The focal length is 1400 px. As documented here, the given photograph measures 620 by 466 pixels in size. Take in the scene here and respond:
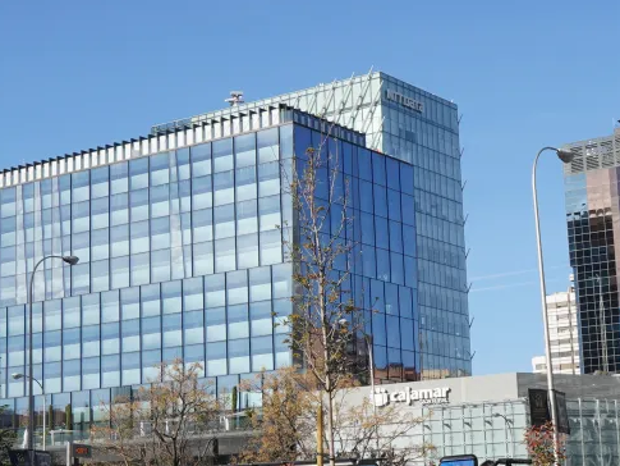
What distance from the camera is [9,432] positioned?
195 feet

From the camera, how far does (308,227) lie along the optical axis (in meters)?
24.3

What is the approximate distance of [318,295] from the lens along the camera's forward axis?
2394 cm

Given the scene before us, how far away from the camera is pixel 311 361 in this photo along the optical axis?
23.9 metres

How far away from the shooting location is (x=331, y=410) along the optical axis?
2339 centimetres

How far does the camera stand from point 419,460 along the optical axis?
6078cm

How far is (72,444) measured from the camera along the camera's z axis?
39091 millimetres

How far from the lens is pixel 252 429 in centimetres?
7583

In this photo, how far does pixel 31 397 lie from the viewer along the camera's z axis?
42.6 m
